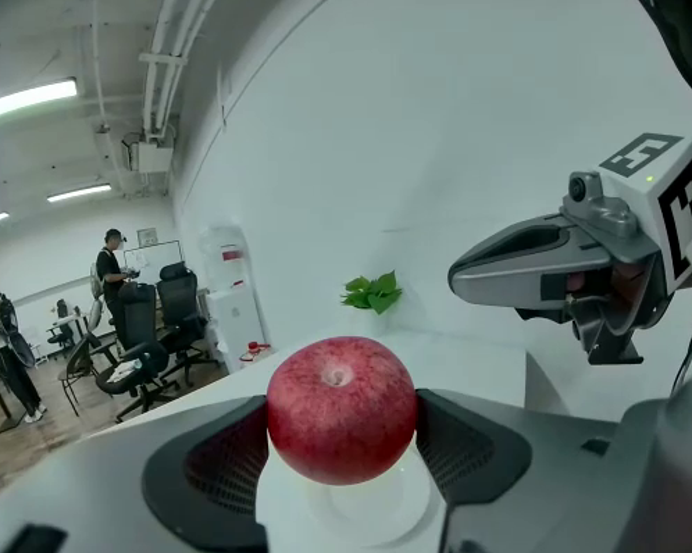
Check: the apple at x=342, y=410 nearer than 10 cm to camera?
Yes
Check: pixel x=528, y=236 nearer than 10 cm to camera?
No
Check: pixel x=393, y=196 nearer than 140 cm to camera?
Yes
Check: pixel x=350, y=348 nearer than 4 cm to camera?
No
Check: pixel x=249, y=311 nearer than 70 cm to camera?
No
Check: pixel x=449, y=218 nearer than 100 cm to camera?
Yes
